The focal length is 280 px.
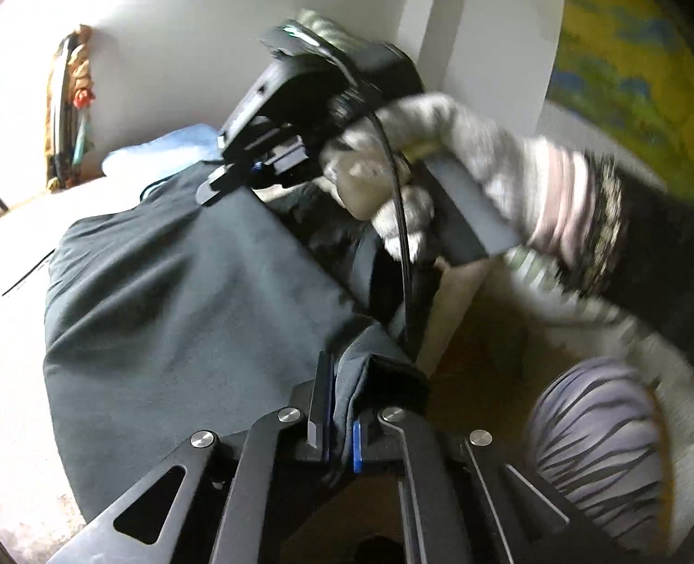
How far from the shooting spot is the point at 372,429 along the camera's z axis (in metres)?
0.074

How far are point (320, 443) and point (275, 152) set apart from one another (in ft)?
0.489

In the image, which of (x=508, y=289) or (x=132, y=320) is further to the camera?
(x=508, y=289)

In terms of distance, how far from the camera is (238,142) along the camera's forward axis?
11.9 cm

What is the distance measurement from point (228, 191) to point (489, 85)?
1322 mm

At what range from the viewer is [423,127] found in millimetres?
112

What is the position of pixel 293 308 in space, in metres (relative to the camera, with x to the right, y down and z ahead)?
(-0.027, 0.013, 0.140)

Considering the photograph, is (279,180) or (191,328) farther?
(279,180)

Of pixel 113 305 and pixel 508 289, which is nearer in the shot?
pixel 113 305

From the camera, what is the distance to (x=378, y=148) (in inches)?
4.68

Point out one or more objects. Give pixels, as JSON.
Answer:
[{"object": "striped knee", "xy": [597, 439]}]

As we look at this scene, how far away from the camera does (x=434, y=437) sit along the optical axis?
64 mm

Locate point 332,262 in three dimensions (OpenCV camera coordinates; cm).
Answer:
(-1.0, -1.4, 19.7)

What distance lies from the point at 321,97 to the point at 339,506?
190 mm

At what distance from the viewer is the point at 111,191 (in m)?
0.288

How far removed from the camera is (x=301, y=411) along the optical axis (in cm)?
7.8

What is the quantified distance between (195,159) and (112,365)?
32.9cm

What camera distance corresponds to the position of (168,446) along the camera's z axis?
97mm
